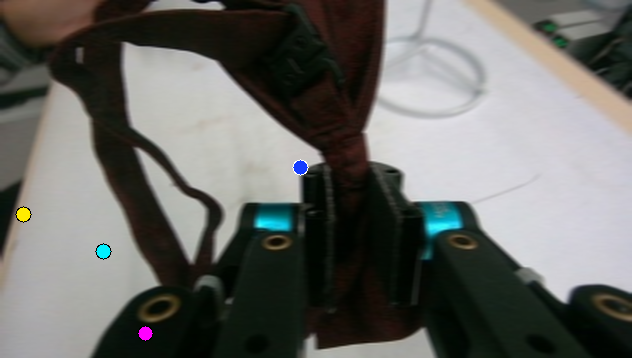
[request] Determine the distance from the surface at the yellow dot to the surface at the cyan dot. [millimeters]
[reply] 79 mm
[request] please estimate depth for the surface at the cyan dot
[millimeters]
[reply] 222 mm
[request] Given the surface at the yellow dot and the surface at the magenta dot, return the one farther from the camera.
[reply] the surface at the yellow dot
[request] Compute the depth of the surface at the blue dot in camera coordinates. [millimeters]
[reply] 265 mm
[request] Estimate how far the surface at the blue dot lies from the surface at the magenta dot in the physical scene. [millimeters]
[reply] 218 mm
